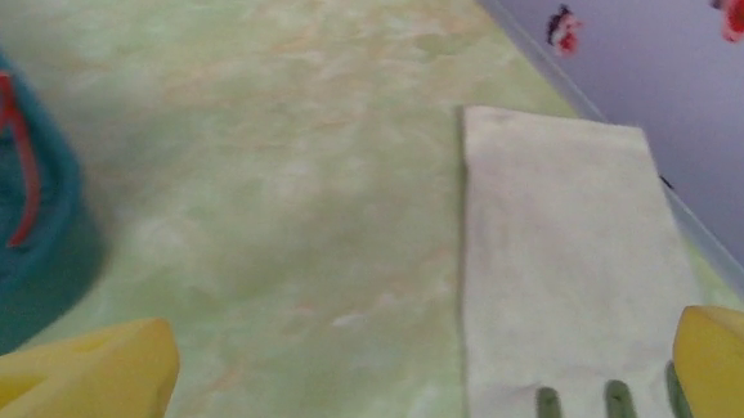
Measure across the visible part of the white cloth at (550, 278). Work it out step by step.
Real size ≈ 13.3 cm
Edges: (464, 278), (693, 278)
Size in pixels = 693 - 464 = 229 px
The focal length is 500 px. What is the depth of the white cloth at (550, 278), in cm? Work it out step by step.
Depth = focal length · real size / size in pixels = 500 · 13.3 / 229 = 29.0 cm
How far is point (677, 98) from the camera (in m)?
0.361
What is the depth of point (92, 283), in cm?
24.4
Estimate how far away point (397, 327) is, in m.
0.254
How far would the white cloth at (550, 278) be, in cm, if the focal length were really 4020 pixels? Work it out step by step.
Depth = focal length · real size / size in pixels = 4020 · 13.3 / 229 = 233.5 cm
